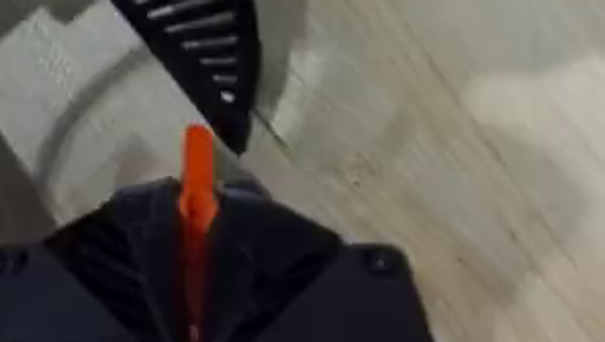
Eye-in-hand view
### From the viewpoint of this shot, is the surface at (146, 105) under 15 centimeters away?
No.

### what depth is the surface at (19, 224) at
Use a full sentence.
From the viewpoint of this photo, the surface at (19, 224) is 31.1 centimeters away.

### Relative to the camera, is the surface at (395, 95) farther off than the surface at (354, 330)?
Yes.

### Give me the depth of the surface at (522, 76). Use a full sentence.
From the lens, the surface at (522, 76) is about 30.7 centimeters away.

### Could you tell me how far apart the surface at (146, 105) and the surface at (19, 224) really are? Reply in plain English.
Straight-line distance, the surface at (146, 105) to the surface at (19, 224): 7.7 centimeters.

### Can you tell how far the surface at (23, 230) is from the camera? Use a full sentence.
The camera sees the surface at (23, 230) at a depth of 31.2 centimeters.

